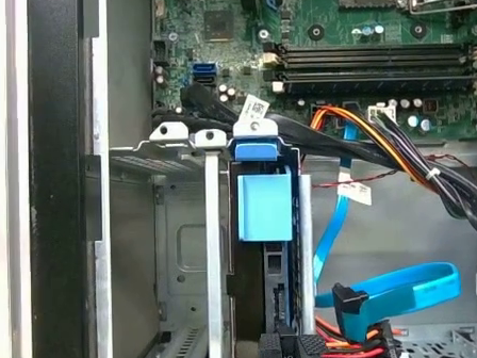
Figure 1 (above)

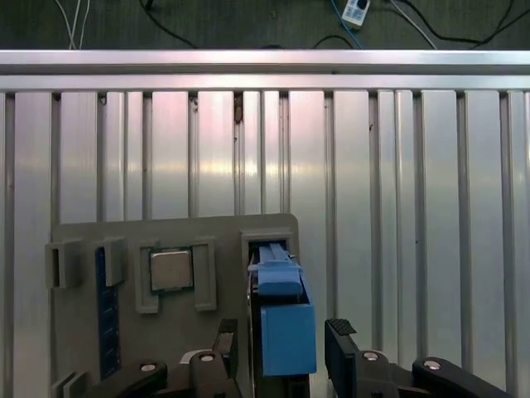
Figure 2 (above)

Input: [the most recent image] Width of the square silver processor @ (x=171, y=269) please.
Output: 32 millimetres, roughly.
